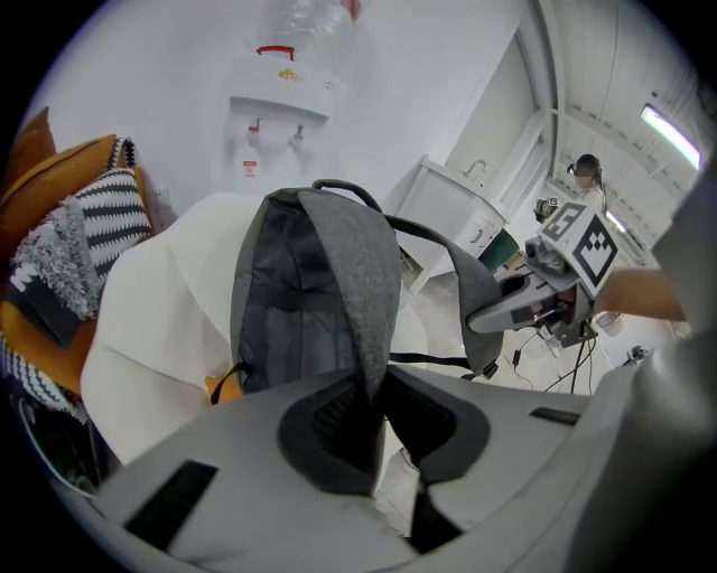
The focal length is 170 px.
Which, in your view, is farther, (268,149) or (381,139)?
(381,139)

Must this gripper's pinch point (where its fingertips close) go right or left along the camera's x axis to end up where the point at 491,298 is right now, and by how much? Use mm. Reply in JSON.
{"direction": "right", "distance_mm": 151}

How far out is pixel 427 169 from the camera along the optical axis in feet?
3.019

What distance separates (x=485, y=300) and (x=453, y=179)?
932 mm

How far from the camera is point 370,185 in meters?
0.888

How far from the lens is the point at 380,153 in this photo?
766 millimetres

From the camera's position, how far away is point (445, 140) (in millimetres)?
861

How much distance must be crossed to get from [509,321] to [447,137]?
4.179 feet

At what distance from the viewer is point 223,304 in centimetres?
32.3

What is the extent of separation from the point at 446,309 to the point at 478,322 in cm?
118.1

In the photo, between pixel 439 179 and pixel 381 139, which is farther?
pixel 439 179

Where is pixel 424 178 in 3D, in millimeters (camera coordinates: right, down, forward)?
(365, -666, 959)

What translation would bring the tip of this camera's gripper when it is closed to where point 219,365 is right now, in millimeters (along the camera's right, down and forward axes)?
(-397, 167, 223)

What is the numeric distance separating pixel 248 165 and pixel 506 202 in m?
3.810

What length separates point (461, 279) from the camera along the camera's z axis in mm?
181

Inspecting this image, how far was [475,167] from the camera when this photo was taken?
107.3 centimetres

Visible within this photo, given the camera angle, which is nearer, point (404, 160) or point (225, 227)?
point (225, 227)

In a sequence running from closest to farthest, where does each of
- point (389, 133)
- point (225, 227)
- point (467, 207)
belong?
point (225, 227) → point (389, 133) → point (467, 207)

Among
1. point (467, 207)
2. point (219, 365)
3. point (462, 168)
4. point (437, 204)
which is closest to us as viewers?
point (219, 365)

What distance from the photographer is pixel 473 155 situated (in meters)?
1.208

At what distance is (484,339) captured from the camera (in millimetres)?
194

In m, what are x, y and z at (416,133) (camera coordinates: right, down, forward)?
(0.275, -0.837, 0.751)

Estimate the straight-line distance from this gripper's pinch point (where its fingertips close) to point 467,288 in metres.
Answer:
0.140

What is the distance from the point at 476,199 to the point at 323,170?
79.0 cm

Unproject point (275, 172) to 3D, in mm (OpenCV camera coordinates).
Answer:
(-255, -302, 386)

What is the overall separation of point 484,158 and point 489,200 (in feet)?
4.160

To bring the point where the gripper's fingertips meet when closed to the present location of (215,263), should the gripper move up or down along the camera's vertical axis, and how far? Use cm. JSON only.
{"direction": "up", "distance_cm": 9.3}
